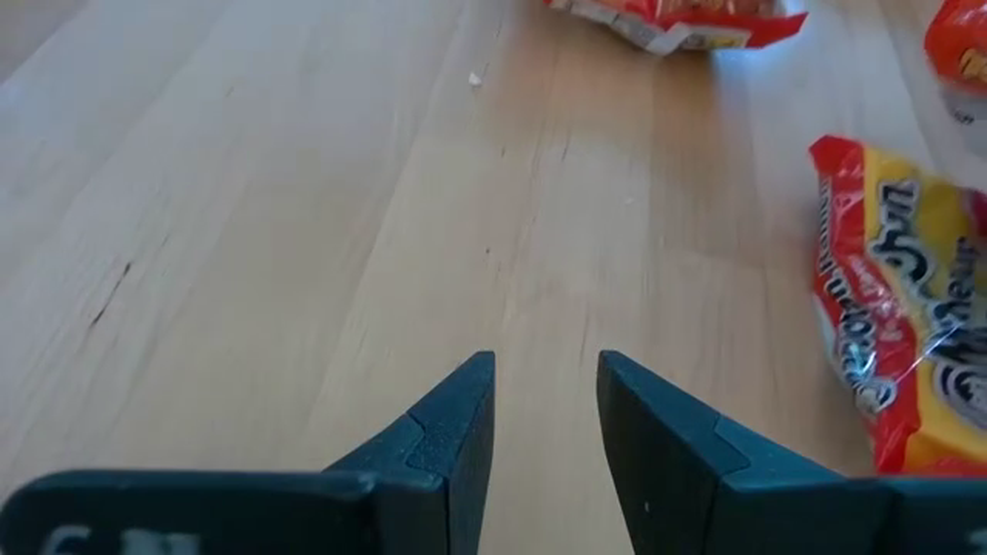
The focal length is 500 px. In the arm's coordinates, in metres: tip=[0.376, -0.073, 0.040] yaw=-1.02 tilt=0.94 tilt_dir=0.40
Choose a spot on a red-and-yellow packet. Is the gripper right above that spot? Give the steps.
Red-and-yellow packet: at (899, 287)
Going straight down, the gripper lands at: (502, 428)
Offset right in the image ≈ 0.124 m
Offset up in the image ≈ 0.043 m
Image right, in the arm's axes = (cos(yaw), sin(yaw)) = (cos(-1.02), sin(-1.02)) = (0.523, -0.852)
Image up, in the arm's axes = (-sin(yaw), cos(yaw)) = (0.852, 0.523)
Move = offset right * image right + offset up * image up = 0.124 * (0.523, -0.852) + 0.043 * (0.852, 0.523) = (0.101, -0.083) m
New position = tip + move = (0.376, -0.073) + (0.101, -0.083) = (0.477, -0.156) m
Length of the move = sqrt(0.101^2 + (-0.083)^2) = 0.131 m
Lined up (within 0.02 m)? 0.131 >= 0.02, so no
